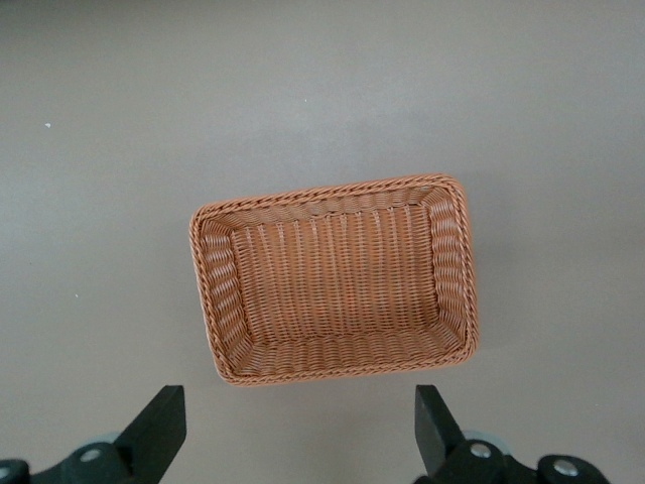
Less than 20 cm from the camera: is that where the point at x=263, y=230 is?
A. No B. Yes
A. No
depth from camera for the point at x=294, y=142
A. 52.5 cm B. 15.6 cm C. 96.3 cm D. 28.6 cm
A. 52.5 cm
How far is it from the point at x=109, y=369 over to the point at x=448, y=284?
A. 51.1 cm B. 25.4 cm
A. 51.1 cm
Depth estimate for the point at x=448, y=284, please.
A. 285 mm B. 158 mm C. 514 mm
C. 514 mm
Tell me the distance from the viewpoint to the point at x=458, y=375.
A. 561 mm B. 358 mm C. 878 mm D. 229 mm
A. 561 mm
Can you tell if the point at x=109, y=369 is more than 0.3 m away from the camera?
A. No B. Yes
B. Yes
